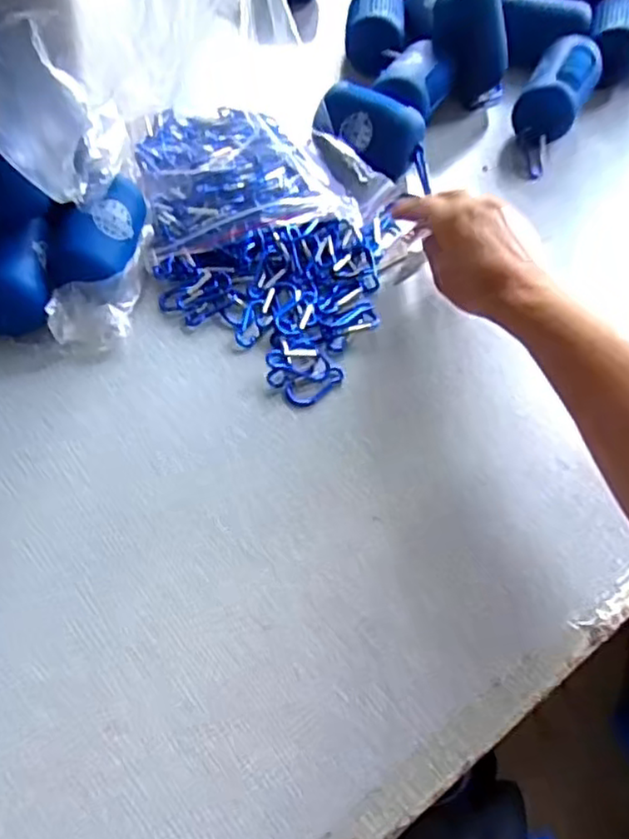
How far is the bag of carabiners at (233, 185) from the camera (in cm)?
53.8
